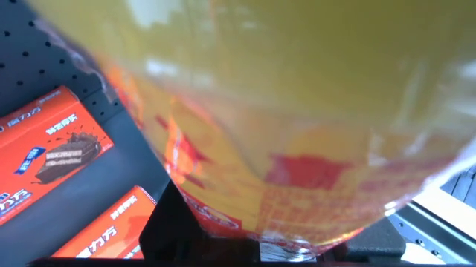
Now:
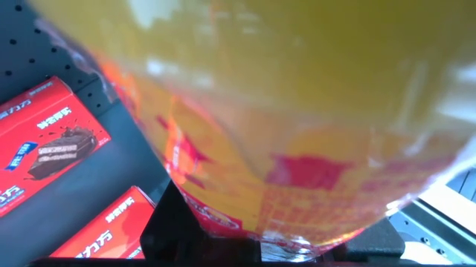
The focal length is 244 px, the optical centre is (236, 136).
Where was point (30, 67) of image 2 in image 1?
[40, 77]
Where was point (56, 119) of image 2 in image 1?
[63, 125]
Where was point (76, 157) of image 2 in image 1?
[80, 162]
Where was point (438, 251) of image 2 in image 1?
[432, 252]
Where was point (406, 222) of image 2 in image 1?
[401, 224]
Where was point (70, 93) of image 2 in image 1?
[76, 101]
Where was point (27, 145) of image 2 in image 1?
[36, 150]
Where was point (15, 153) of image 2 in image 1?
[24, 158]
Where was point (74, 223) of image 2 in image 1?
[78, 225]
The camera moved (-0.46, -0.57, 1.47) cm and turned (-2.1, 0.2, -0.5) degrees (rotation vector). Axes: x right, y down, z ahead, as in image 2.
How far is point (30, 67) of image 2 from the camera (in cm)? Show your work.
Match in image 1: (40, 77)
Lens distortion: small
Corrected for the turn = (40, 77) rotated by (2.1, -0.2, 0.5) degrees = (37, 66)
Parallax in x = 37 − 30 = 7 px, too small to triangulate
Estimated depth ≈ 26.0 cm
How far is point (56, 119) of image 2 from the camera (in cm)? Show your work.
Match in image 1: (63, 125)
Lens distortion: small
Corrected for the turn = (63, 125) rotated by (2.1, -0.2, 0.5) degrees = (61, 114)
Parallax in x = 61 − 56 = 5 px, too small to triangulate
Estimated depth ≈ 25.5 cm
